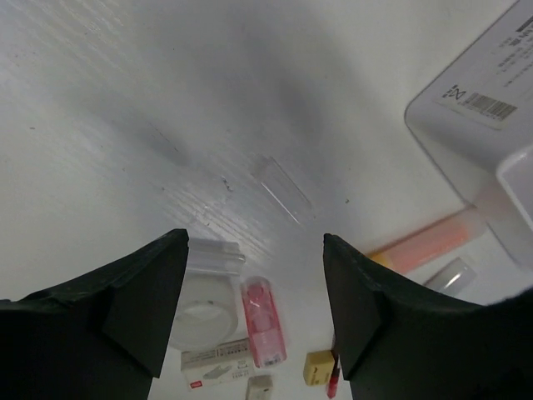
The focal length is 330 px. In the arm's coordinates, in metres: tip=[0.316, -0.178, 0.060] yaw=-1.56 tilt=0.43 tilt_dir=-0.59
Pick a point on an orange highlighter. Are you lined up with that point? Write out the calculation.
Orange highlighter: at (454, 231)
Spot straight below the gripper: (236, 193)
Error right in the image ≈ 0.147 m
Error up in the image ≈ -0.039 m
Image right, in the arm's axes = (cos(yaw), sin(yaw)) = (cos(-1.56), sin(-1.56)) = (0.011, -1.000)
Image up, in the arm's axes = (-sin(yaw), cos(yaw)) = (1.000, 0.011)
Move = error right · image right + error up · image up = 0.147 · (0.011, -1.000) + (-0.039) · (1.000, 0.011) = (-0.037, -0.147) m
Goal = tip + move = (0.316, -0.178) + (-0.037, -0.147) = (0.279, -0.325) m
Length of the move = √((-0.037)² + (-0.147)²) = 0.152 m
Lined up (within 0.02 m)? 0.152 ≥ 0.02, so no
